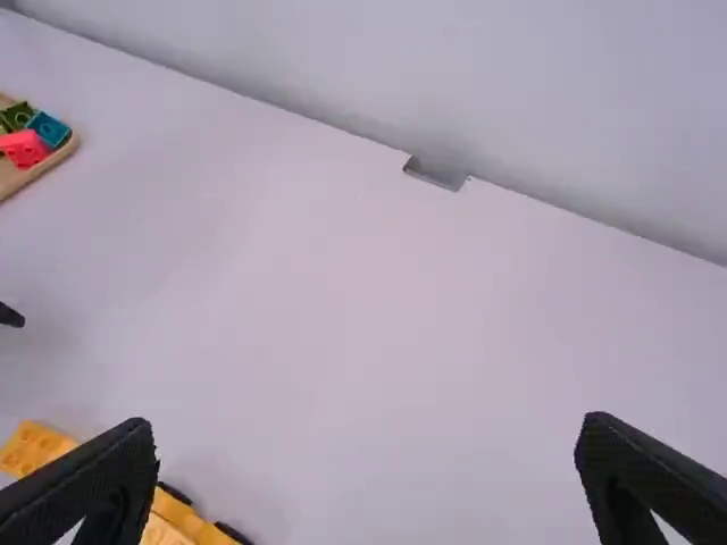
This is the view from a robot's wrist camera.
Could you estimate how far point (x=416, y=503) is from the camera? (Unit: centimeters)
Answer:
Around 29.1 cm.
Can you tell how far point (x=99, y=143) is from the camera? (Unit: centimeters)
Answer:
I'd estimate 50.4 cm.
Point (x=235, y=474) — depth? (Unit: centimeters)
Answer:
Its depth is about 30.1 cm.
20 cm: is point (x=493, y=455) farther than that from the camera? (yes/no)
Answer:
yes
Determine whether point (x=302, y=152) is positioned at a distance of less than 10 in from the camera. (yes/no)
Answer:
no
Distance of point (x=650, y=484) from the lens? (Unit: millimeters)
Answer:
Depth: 71 mm.
